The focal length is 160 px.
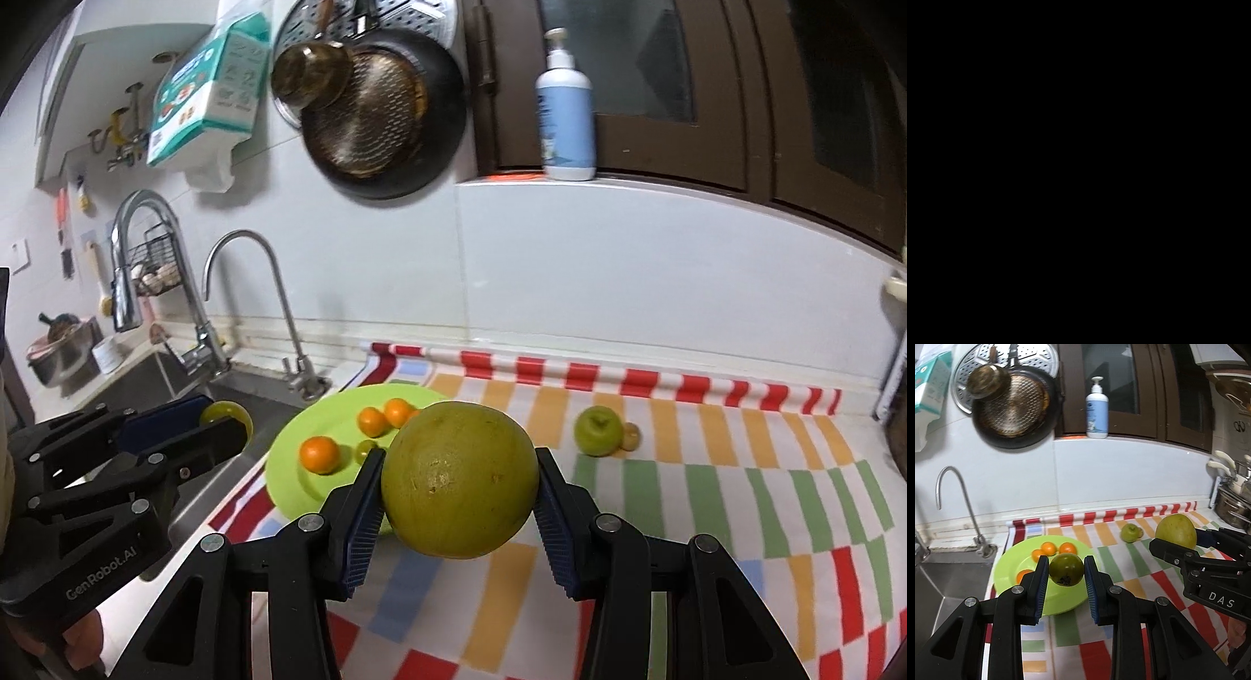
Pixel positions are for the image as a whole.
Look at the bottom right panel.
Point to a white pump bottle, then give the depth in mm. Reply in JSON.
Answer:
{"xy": [1096, 414], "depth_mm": 367}

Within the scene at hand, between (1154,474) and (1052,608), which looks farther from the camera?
(1154,474)

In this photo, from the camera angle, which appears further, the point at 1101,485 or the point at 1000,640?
the point at 1101,485

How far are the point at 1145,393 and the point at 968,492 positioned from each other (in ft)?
2.16

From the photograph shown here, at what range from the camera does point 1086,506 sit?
1.581 ft

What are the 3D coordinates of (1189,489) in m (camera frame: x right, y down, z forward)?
(0.442, -0.099, 0.548)

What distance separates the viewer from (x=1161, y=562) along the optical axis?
0.34m

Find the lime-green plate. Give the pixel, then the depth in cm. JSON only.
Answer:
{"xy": [1006, 571], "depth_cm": 28.6}

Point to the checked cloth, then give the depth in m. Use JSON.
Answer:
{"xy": [1122, 571], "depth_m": 0.317}

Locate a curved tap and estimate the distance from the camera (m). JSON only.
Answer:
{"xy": [966, 496], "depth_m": 0.288}

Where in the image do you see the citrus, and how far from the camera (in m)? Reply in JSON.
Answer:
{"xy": [1176, 531], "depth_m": 0.136}

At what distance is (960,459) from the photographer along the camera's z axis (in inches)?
12.71

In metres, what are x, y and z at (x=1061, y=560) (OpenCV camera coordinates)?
(-0.016, 0.036, 0.116)

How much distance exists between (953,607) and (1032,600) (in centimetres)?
33.0

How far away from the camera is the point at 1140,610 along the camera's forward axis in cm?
6.3

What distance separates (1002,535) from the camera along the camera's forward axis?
426 mm

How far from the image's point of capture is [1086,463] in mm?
420

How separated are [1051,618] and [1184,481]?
0.62 metres

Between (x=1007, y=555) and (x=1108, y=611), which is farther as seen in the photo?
(x=1007, y=555)

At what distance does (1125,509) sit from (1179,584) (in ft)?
0.92

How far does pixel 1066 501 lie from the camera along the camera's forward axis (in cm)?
46.2

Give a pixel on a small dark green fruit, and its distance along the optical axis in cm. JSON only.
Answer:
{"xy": [1066, 569], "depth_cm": 11.2}

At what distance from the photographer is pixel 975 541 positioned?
1.030 ft
